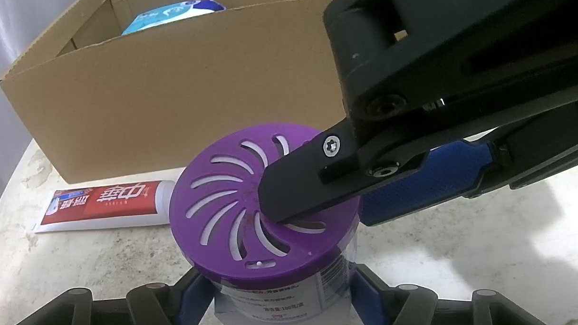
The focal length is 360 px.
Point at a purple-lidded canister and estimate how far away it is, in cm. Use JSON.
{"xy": [280, 273], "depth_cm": 9.5}
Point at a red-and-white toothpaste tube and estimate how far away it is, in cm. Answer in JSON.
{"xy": [124, 205], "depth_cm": 20.5}
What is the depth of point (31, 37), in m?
0.408
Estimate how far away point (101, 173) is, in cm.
24.8
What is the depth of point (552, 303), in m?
0.149
